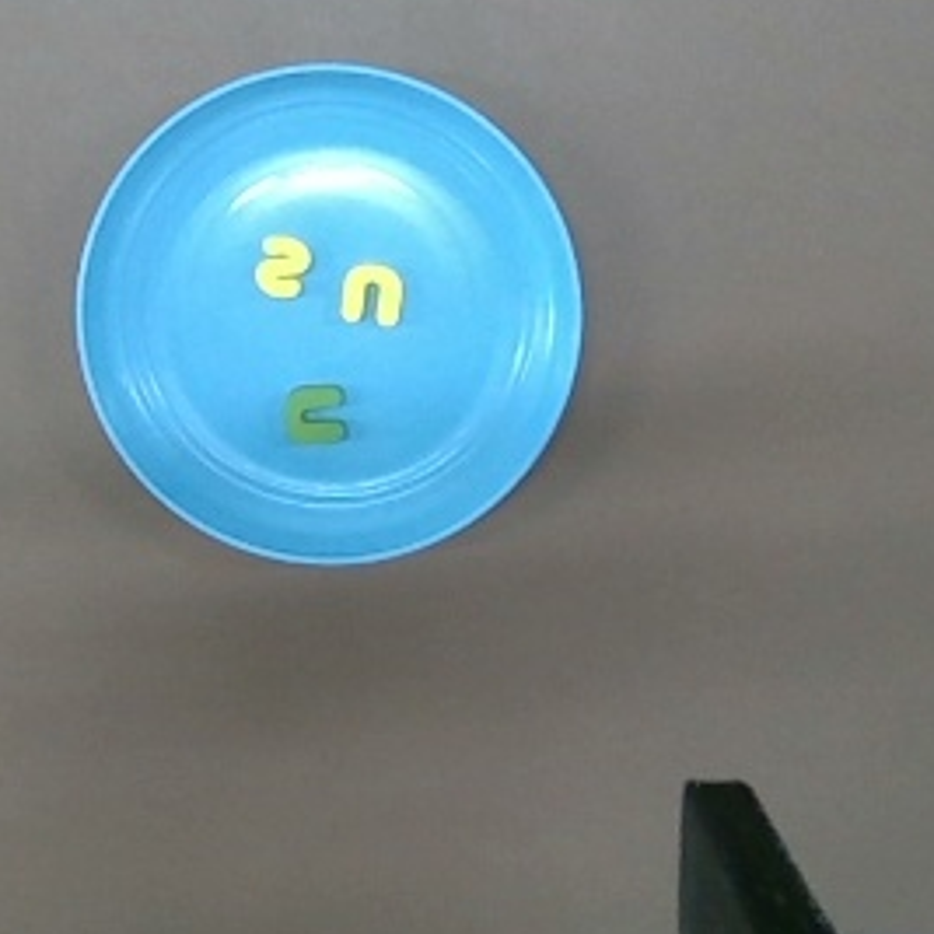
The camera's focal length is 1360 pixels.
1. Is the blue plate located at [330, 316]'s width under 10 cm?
no
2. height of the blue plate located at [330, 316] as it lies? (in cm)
2.1 cm
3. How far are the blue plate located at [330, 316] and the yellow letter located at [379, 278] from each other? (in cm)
2.5 cm
